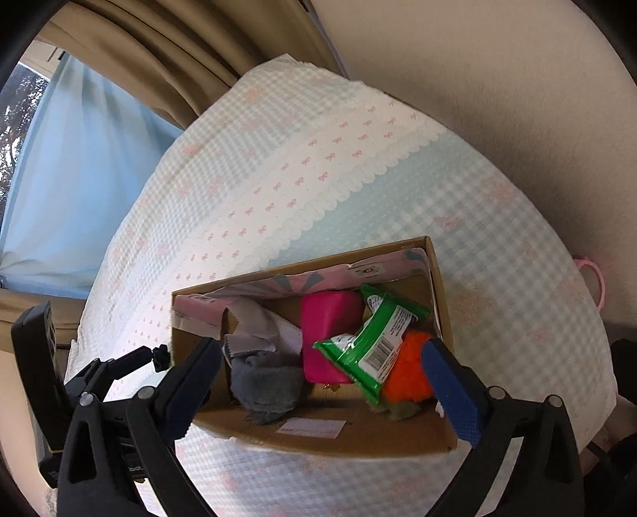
In this image, the depth of the point at [484, 252] is roughly 22.9 centimetres.
The camera is separated from the point at [461, 394] by 6.7 centimetres.
From the lens, the point at [260, 375] is about 22.8 centimetres away.
In terms of distance to the camera, between the point at [323, 139] and the point at [152, 261] the larger belongs to the point at [152, 261].
Along the camera's viewing axis, the point at [387, 465] is 21.4 centimetres out.
The point at [330, 334] lies at roughly 22.9 centimetres from the camera.
Taking depth into account, the point at [461, 394] and the point at [152, 261] are 63.3 centimetres apart.
